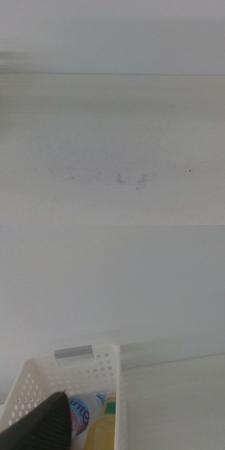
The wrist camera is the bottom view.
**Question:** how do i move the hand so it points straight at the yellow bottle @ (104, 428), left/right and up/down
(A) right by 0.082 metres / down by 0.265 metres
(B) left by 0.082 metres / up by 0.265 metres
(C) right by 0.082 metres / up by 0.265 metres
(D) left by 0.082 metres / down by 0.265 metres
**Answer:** D

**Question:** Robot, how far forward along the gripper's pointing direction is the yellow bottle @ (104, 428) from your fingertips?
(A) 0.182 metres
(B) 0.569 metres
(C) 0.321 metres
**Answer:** C

